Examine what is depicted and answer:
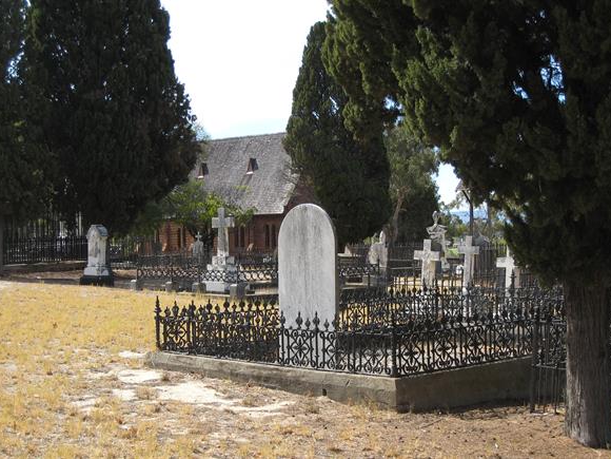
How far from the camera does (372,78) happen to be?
352 inches

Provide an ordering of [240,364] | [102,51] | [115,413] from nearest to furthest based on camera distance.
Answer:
1. [115,413]
2. [240,364]
3. [102,51]

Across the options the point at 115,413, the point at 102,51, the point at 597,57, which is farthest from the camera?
the point at 102,51

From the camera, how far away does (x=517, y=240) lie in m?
8.16

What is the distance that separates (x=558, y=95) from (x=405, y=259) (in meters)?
27.7

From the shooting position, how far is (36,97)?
104 ft

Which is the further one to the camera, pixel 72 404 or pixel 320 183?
pixel 320 183

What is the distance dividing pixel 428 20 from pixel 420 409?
4.55 m

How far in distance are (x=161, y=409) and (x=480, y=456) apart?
3594 millimetres

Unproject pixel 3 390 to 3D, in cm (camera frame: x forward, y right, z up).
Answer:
(993, -369, -197)

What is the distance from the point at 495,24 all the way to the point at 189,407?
17.5 feet

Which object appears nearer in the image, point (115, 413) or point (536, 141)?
point (536, 141)

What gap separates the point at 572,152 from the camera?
285 inches

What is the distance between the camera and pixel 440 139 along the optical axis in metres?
7.94

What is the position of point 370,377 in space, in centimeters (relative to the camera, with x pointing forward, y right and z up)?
(985, 78, -178)

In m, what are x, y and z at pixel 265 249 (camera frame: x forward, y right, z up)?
(51.51, -2.50, -1.27)

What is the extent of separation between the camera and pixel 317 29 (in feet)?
128

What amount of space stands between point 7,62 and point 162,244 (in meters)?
28.1

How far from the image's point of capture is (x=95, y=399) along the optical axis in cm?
973

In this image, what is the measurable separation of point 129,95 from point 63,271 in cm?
796

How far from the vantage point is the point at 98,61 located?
34.8 meters

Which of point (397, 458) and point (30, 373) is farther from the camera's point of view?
point (30, 373)

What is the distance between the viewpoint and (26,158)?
31.2 meters
